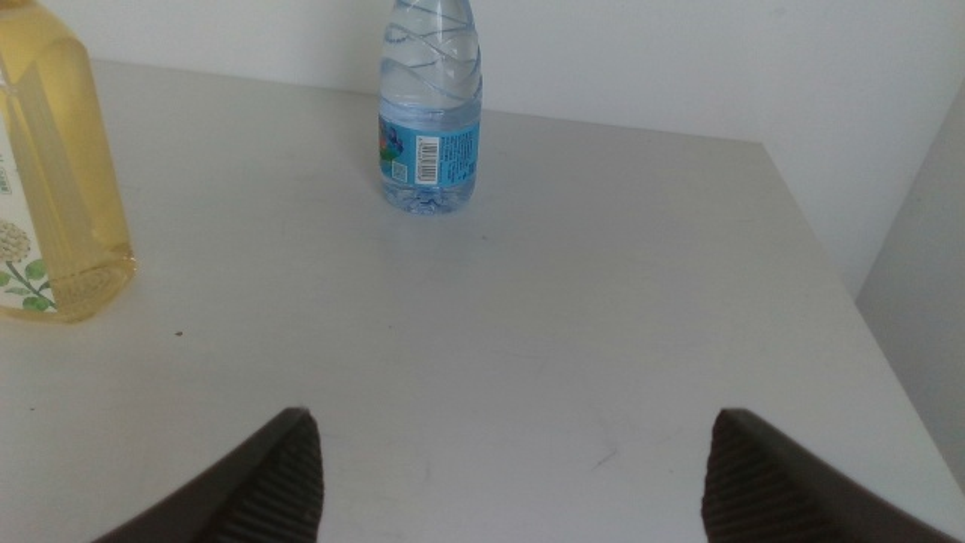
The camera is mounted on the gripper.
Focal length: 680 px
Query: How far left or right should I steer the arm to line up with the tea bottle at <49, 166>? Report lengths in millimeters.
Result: 195 mm left
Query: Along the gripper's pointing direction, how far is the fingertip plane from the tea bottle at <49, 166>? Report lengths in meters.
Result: about 0.192 m
